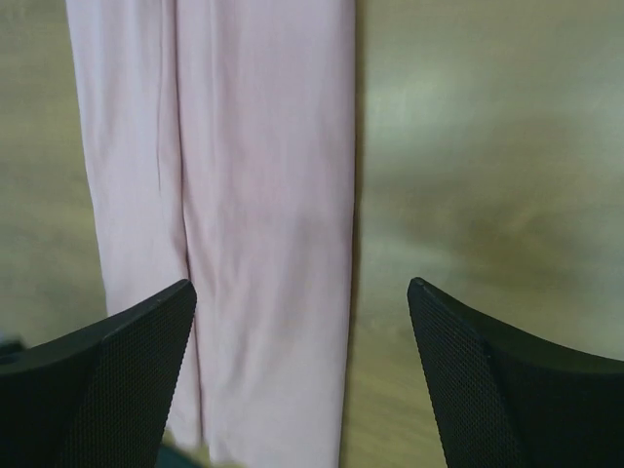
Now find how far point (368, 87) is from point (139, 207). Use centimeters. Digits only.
21.3
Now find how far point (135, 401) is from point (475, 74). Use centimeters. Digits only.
17.6
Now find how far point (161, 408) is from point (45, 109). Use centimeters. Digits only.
35.8
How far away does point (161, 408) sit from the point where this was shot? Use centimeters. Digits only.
11.6
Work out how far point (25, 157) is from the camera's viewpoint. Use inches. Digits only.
15.5
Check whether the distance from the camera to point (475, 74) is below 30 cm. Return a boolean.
true
